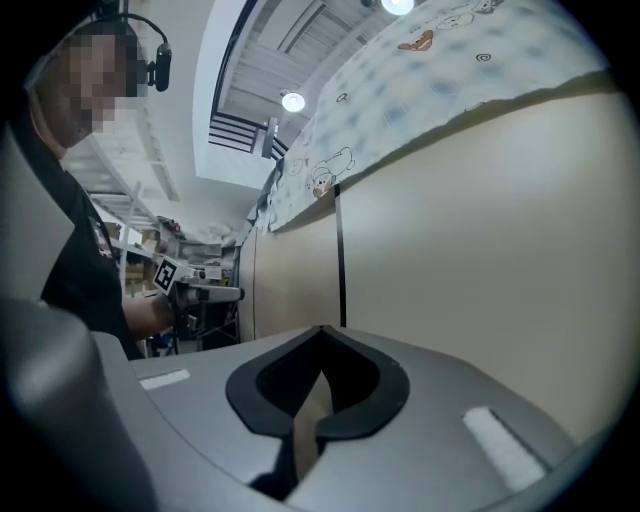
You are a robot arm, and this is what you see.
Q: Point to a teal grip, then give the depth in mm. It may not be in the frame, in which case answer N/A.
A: N/A
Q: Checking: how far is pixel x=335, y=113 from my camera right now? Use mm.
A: 267 millimeters
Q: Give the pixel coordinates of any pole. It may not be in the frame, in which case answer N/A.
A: x=341, y=260
